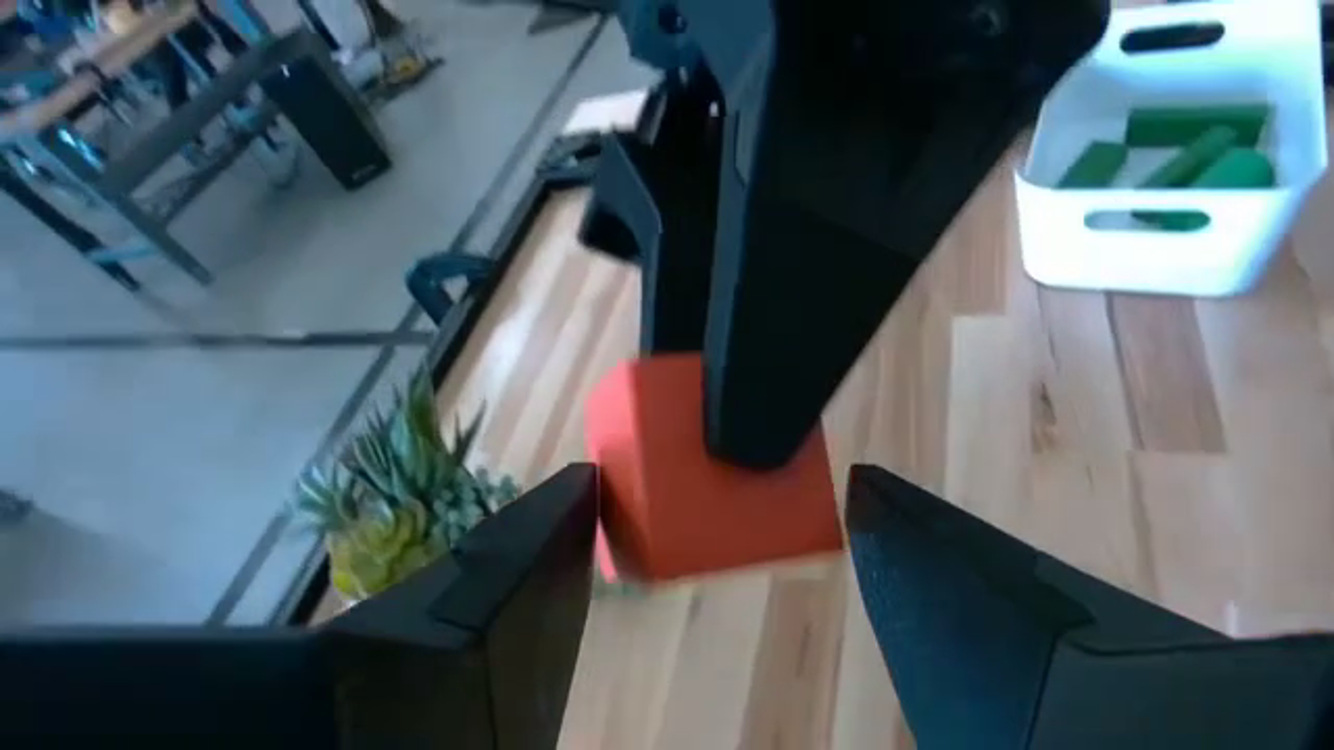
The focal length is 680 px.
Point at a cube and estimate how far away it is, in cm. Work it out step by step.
Location: (697, 501)
Edge pixels: (688, 354), (724, 570)
Size in pixels = √((724 - 688)² + (570 - 354)²) = 219 px
Actual size ≈ 3.1 cm
Distance from the camera = focal length · actual size / size in pixels = 680 · 3.1 / 219 = 9.6 cm
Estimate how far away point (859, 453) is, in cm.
41.0
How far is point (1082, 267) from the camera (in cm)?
41.4
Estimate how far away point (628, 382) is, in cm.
9.8
